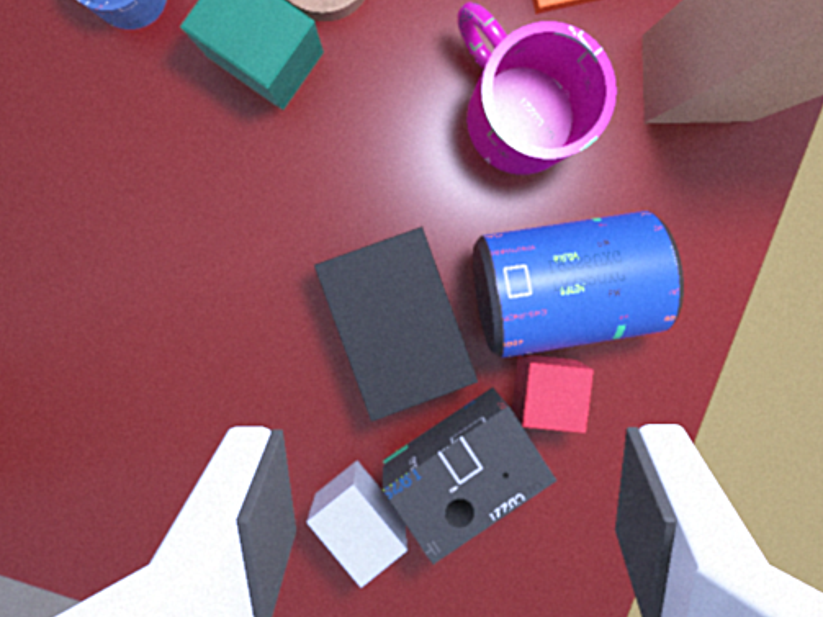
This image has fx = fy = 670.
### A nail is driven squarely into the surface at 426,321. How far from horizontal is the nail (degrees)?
around 90°

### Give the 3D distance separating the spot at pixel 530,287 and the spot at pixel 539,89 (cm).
around 14.5 centimetres

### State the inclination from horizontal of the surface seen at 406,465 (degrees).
around 89°

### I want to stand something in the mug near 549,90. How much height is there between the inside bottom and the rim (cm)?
around 7.0 centimetres

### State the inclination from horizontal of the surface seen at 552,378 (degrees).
around 0°

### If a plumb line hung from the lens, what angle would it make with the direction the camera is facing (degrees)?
around 5°

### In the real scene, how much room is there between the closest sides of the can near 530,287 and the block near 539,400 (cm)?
around 0.6 centimetres

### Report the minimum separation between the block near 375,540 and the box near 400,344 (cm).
around 3.7 centimetres

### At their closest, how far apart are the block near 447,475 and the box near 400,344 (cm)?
around 1.7 centimetres

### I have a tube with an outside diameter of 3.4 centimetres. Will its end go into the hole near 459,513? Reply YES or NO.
NO

